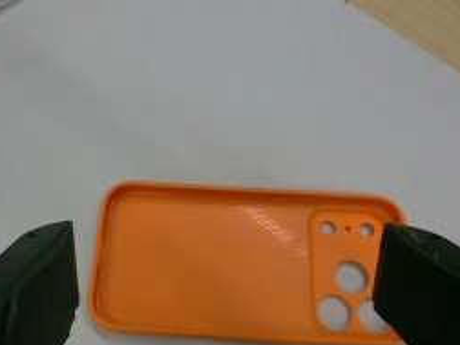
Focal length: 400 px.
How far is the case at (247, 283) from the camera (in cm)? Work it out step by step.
Real span ≈ 7.5 cm
Edge pixels: (245, 337), (253, 188)
Span in the image = √((253 − 245)² + (337 − 188)²) = 149 px
Distance from the camera = focal length × real span ÷ span in the image = 400 × 7.5 ÷ 149 = 20.1 cm
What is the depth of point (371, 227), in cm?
20.9
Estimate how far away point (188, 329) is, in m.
0.185
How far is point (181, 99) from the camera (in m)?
0.234
